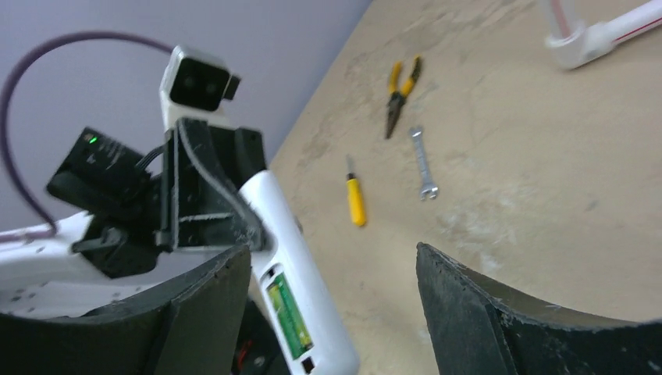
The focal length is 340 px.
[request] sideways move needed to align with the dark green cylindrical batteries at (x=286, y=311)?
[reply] 0.027 metres left
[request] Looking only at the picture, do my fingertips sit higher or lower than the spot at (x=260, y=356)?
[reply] higher
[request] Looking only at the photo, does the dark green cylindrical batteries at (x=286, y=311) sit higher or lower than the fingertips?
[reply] lower
